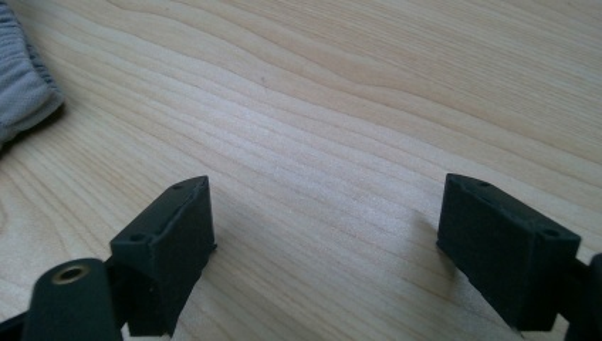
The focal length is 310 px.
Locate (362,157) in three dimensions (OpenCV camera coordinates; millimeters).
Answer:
(25, -6, 121)

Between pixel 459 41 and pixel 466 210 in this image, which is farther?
pixel 459 41

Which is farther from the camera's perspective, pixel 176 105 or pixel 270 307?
pixel 176 105

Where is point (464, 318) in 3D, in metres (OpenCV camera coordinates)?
(0.051, 0.045, 0.094)

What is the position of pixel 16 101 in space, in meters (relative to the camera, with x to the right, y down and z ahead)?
(-0.107, -0.026, 0.116)

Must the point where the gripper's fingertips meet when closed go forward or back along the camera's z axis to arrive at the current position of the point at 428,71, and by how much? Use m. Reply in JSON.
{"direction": "forward", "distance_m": 0.031}

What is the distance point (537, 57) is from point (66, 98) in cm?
22.0

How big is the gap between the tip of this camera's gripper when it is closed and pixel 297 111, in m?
0.040

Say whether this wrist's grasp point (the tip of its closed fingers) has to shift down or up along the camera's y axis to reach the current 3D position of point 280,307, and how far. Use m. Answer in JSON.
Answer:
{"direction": "down", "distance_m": 0.034}

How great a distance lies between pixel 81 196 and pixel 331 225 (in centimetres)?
9.2

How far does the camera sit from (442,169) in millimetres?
119

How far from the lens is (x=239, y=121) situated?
129 mm

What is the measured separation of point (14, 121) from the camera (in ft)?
0.380

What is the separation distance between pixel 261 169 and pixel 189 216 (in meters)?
0.047

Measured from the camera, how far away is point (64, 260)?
101mm

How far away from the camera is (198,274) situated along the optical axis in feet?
0.261

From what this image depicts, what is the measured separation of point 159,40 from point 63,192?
85mm

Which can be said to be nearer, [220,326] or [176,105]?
[220,326]

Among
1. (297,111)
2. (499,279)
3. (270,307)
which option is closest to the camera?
(499,279)

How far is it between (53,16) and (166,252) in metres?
0.171

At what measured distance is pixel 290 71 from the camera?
0.142m

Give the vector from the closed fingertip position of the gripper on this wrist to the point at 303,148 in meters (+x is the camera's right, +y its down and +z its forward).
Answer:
(-0.008, -0.017, 0.011)

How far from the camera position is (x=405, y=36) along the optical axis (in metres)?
0.155

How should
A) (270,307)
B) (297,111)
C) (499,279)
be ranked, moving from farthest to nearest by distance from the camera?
1. (297,111)
2. (270,307)
3. (499,279)

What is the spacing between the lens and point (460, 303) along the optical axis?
0.315 feet

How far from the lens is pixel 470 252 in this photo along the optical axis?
0.078m

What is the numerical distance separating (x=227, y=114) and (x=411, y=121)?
0.254ft
